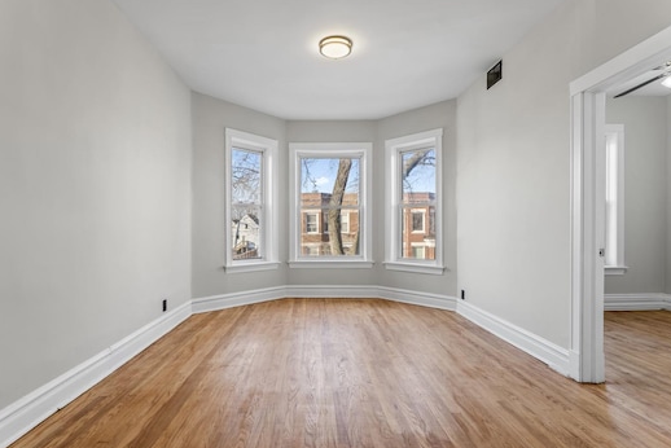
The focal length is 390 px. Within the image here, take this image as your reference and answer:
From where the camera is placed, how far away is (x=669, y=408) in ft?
7.37

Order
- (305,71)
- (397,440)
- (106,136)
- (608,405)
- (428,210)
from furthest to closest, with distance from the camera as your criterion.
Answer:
1. (428,210)
2. (305,71)
3. (106,136)
4. (608,405)
5. (397,440)

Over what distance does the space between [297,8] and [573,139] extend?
7.03 feet

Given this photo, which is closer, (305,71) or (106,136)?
(106,136)

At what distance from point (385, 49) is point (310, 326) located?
9.01 ft

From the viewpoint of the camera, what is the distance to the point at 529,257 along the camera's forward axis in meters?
3.29

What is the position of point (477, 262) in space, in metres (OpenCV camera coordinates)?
(1.53, 0.42, 4.33)

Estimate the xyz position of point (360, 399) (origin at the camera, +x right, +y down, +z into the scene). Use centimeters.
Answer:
(14, 103, 226)

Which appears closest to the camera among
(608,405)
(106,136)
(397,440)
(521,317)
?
(397,440)

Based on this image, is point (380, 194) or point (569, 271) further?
point (380, 194)

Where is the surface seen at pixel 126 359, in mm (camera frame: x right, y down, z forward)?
(-1588, 1027, 2854)

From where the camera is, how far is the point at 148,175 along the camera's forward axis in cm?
338

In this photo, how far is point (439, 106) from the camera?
5.13m

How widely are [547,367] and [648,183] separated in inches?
139

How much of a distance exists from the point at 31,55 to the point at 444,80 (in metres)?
3.74

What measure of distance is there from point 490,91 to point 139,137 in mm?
3343

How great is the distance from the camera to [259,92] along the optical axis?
4588 mm

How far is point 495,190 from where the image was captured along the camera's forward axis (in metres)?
3.93

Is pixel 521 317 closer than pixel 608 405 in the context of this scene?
No

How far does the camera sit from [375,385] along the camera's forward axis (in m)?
2.48

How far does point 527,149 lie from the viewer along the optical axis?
3.36 m

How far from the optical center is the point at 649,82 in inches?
180

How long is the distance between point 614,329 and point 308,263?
11.9 ft
